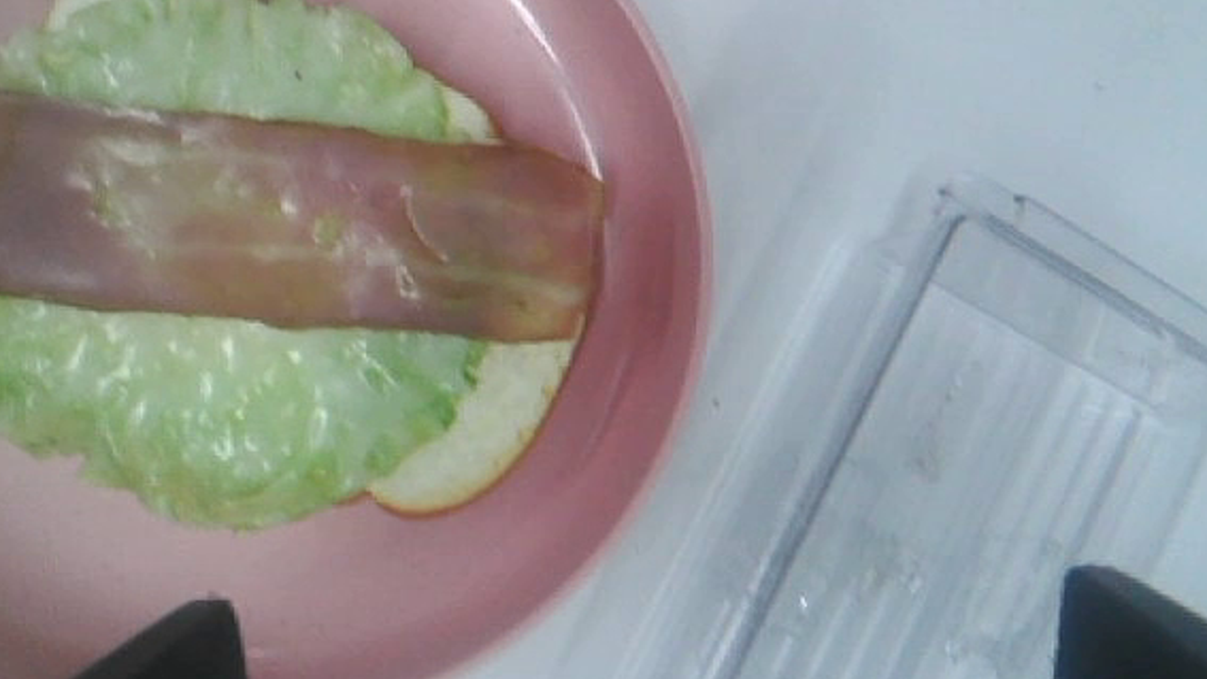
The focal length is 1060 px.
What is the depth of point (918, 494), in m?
0.316
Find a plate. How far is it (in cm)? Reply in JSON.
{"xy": [362, 601], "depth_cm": 26.2}
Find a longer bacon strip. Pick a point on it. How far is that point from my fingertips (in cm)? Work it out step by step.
Where the fingertips would meet: at (641, 657), depth ~ 12.0 cm
Longer bacon strip: at (101, 207), depth ~ 21.7 cm
Forward = object depth - fingertip depth = 21.7 - 12.0 = 9.7 cm
Right of the fingertips ~ -10.9 cm
Down from the fingertips ~ -6.6 cm
Straight-line distance = sqrt(forward**2 + right**2 + down**2) = sqrt(9.7**2 + (-10.9)**2 + (-6.6)**2) = 16.0 cm
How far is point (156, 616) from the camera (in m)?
0.249
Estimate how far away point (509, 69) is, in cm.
26.2
